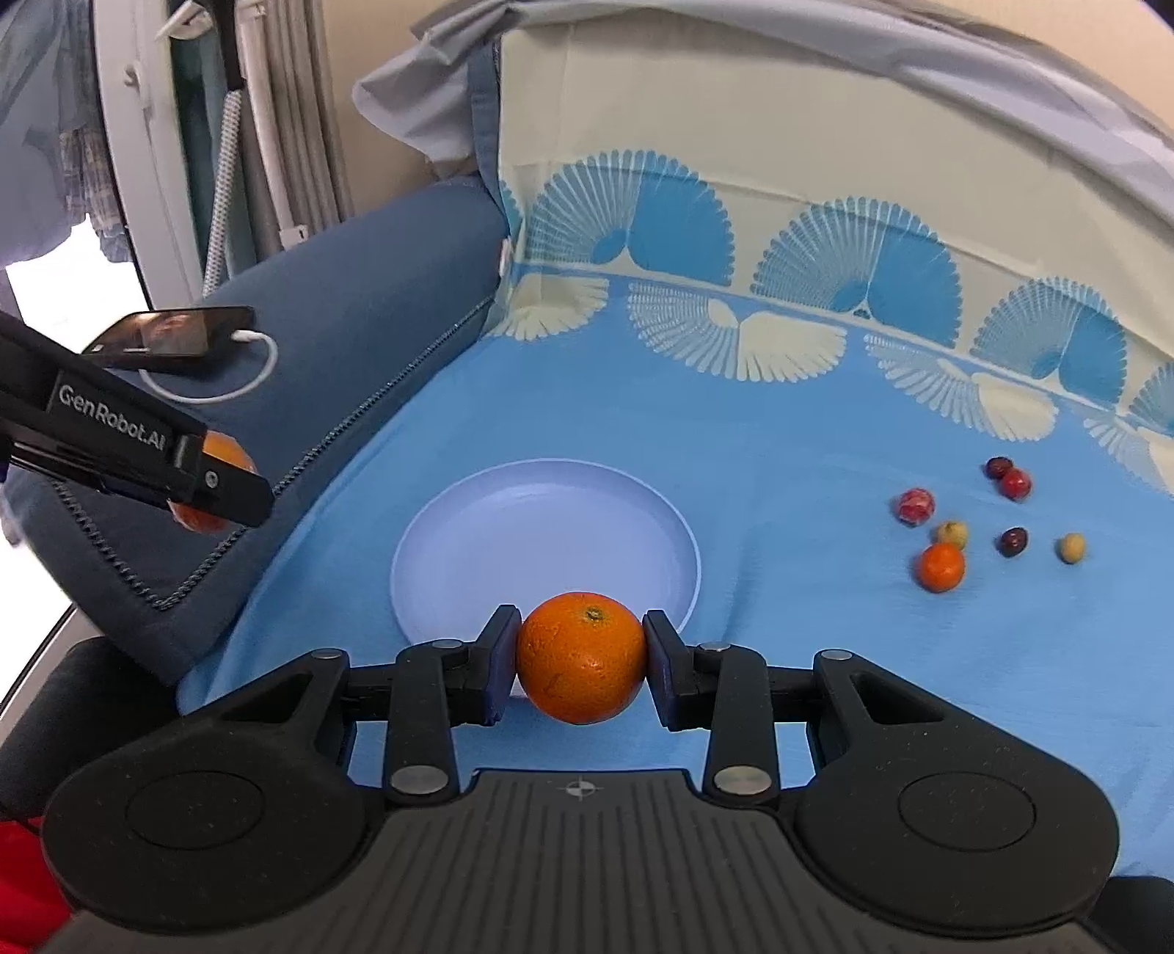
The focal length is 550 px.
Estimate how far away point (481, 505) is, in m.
0.413
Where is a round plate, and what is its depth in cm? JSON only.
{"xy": [527, 531], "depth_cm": 39.9}
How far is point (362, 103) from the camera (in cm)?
58.4
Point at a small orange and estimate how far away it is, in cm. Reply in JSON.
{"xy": [580, 647], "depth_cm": 12.4}
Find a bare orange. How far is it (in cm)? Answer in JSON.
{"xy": [213, 525], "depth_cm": 17.1}
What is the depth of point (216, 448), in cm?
17.2
